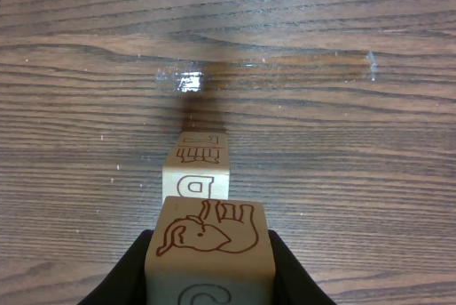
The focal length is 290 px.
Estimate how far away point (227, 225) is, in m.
0.083
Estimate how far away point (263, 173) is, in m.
0.191
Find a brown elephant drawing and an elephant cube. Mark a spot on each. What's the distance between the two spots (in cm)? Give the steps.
Brown elephant drawing: at (219, 229), depth ≈ 8.2 cm
Elephant cube: at (209, 259), depth ≈ 7.2 cm
Offset across the image ≈ 0.6 cm
Depth offset = 8.2 − 7.2 = 1.0 cm
Total distance = √(offset across the image² + depth offset²) = √(0.6² + 1.0²) = 1.2 cm
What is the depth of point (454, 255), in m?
0.201
